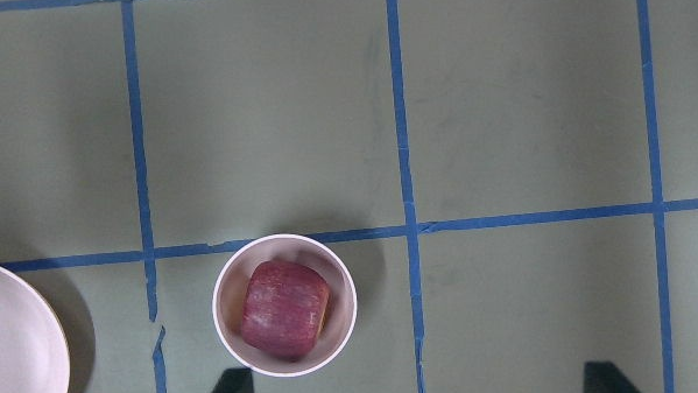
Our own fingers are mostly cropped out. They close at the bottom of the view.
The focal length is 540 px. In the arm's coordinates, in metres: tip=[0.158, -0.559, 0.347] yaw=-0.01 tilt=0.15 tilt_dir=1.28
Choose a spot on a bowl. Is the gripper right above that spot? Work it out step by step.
Bowl: pixel (298, 250)
Going straight down, the gripper lands at: (376, 257)
Offset right in the picture: about -0.070 m
Offset up in the picture: about 0.011 m
Picture right, in the arm's axes = (cos(yaw), sin(yaw)) = (cos(-0.01), sin(-0.01)) = (1.000, -0.010)
Picture up, in the arm's axes = (-sin(yaw), cos(yaw)) = (0.010, 1.000)
Move = offset right * picture right + offset up * picture up = -0.070 * (1.000, -0.010) + 0.011 * (0.010, 1.000) = (-0.070, 0.012) m
New position = tip + move = (0.158, -0.559) + (-0.070, 0.012) = (0.088, -0.547) m
Distance to move = sqrt((-0.070)^2 + 0.012^2) = 0.071 m
Lined up (within 0.02 m)? 0.071 >= 0.02, so no
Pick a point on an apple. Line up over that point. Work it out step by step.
Apple: pixel (286, 302)
Going straight down, the gripper lands at: (376, 257)
Offset right in the picture: about -0.078 m
Offset up in the picture: about -0.030 m
Picture right, in the arm's axes = (cos(yaw), sin(yaw)) = (cos(-0.01), sin(-0.01)) = (1.000, -0.010)
Picture up, in the arm's axes = (-sin(yaw), cos(yaw)) = (0.010, 1.000)
Move = offset right * picture right + offset up * picture up = -0.078 * (1.000, -0.010) + (-0.030) * (0.010, 1.000) = (-0.078, -0.029) m
New position = tip + move = (0.158, -0.559) + (-0.078, -0.029) = (0.080, -0.588) m
Distance to move = sqrt((-0.078)^2 + (-0.029)^2) = 0.083 m
Lined up before moving (within 0.02 m)? 0.083 >= 0.02, so no
